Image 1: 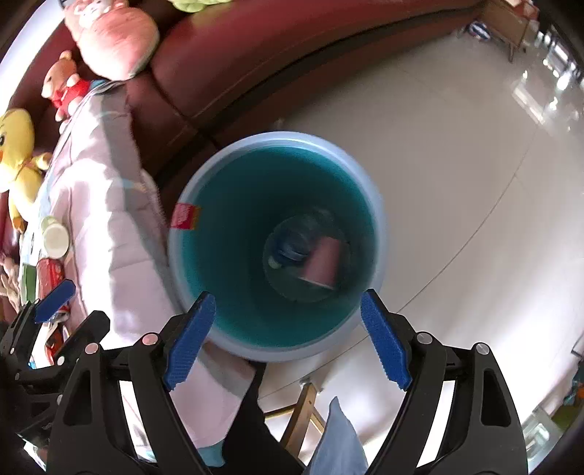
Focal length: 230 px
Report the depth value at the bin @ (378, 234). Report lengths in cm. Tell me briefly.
18.4 centimetres, roughly.
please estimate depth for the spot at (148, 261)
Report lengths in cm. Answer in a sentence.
The camera is 19.4 centimetres from the spot at (148, 261).
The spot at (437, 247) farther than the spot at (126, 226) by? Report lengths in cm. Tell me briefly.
About 35.0 centimetres further away.
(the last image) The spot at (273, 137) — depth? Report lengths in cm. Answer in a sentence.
It's about 22.1 centimetres away.
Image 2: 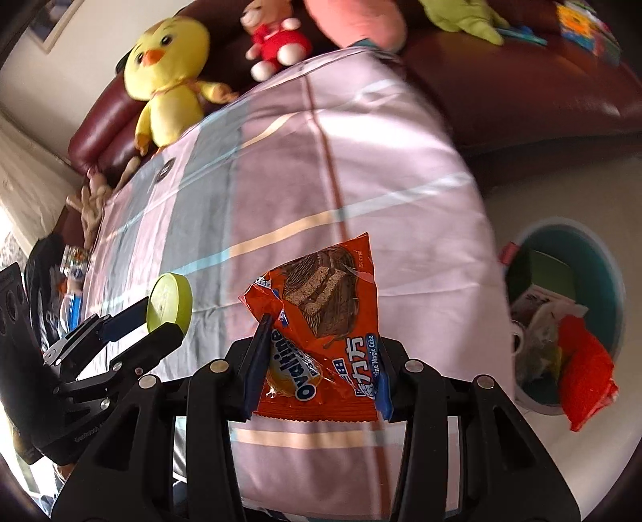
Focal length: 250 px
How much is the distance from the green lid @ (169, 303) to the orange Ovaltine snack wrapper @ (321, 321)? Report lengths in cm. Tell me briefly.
Just about 10.8 centimetres.
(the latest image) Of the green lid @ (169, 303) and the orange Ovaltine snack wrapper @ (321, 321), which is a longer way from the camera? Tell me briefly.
The green lid, I'd say.
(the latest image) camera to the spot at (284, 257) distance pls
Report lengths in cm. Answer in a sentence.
The camera is 25.2 centimetres from the spot at (284, 257).
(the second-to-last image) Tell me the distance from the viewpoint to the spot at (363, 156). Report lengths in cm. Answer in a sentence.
I'd estimate 64.2 centimetres.
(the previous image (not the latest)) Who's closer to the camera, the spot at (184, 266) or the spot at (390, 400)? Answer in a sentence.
I'd say the spot at (184, 266).
